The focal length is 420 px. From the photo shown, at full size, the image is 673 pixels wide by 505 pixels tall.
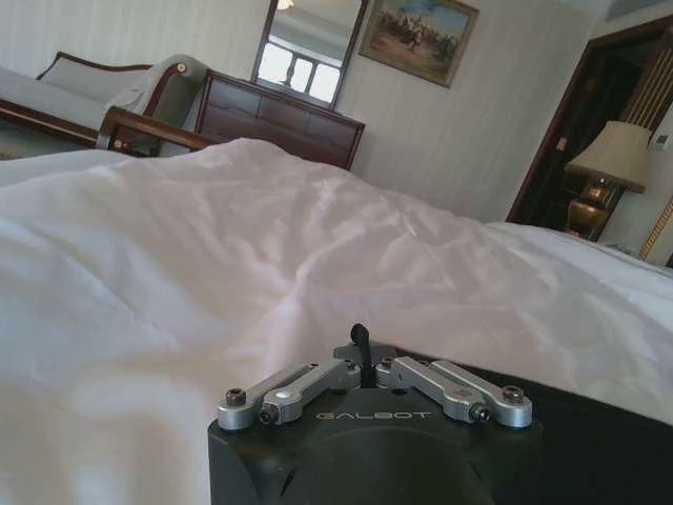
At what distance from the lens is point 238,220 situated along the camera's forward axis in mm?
521

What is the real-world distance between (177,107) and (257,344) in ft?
10.110

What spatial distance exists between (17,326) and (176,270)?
0.400 feet

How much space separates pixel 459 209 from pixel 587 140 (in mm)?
1142

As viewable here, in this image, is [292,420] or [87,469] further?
[87,469]

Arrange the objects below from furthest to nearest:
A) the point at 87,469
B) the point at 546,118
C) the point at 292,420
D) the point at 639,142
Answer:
the point at 546,118 > the point at 639,142 > the point at 87,469 > the point at 292,420

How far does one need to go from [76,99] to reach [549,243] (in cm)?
294.2

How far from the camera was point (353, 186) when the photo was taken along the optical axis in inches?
45.73

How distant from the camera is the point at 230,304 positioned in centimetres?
32.3

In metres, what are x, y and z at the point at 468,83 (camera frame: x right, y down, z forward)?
(1.079, -1.451, 3.430)

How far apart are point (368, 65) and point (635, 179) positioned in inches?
82.12

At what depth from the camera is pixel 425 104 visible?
11.357 feet

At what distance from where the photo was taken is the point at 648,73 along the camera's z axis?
261.5 centimetres

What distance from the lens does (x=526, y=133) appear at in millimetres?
3583

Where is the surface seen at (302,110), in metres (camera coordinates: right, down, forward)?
(-0.257, -1.048, 2.948)

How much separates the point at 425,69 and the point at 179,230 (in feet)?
11.316

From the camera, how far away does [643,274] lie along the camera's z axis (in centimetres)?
108.2

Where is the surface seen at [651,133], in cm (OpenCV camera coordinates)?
(173.8, -69.6, 228.7)

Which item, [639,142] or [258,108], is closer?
[639,142]

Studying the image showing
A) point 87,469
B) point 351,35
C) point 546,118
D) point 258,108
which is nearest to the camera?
point 87,469

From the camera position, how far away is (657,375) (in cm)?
53.3

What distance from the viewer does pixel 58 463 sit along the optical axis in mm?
168

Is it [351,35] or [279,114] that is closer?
[279,114]
